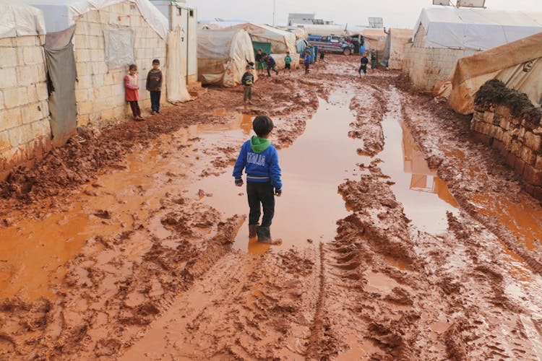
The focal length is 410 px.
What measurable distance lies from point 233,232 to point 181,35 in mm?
10752

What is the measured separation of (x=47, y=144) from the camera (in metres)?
6.77

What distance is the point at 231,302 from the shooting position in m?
3.54

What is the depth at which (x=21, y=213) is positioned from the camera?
5066 millimetres

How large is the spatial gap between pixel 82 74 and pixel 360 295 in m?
7.11

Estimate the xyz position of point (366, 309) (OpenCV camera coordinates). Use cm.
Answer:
(84, 113, 355)

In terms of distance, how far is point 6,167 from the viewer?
5.77 m

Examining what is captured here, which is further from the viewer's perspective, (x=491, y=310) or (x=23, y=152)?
(x=23, y=152)

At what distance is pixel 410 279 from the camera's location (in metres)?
4.07

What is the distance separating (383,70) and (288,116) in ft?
67.7

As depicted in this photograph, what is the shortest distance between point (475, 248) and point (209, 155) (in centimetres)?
490

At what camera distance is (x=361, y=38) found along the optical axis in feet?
138

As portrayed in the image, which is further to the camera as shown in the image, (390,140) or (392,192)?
(390,140)

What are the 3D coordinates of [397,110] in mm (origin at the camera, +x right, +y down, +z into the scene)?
(4424, -2446, 14227)

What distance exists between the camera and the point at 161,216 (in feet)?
17.1

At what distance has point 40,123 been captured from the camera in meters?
6.57

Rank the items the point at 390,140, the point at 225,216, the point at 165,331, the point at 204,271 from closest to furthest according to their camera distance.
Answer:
the point at 165,331, the point at 204,271, the point at 225,216, the point at 390,140

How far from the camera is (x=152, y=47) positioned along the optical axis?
1122cm

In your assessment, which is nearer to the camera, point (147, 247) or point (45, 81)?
point (147, 247)

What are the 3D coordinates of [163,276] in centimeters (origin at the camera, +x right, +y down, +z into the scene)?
(-102, 92, 387)

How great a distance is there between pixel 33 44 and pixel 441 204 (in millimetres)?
6854

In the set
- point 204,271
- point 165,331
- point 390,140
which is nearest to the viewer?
point 165,331

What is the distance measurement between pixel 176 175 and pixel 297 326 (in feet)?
13.4
